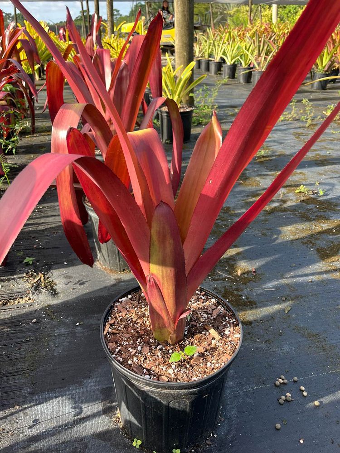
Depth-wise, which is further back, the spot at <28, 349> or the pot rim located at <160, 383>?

The spot at <28, 349>.

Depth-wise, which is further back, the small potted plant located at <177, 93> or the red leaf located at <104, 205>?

The small potted plant.

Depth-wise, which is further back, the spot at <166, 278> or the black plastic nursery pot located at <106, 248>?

The black plastic nursery pot located at <106, 248>.

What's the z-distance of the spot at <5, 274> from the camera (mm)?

1668 millimetres.

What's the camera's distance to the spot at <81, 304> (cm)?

155.4 centimetres.

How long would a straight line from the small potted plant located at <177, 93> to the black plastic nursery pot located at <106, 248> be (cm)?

150.2 centimetres.

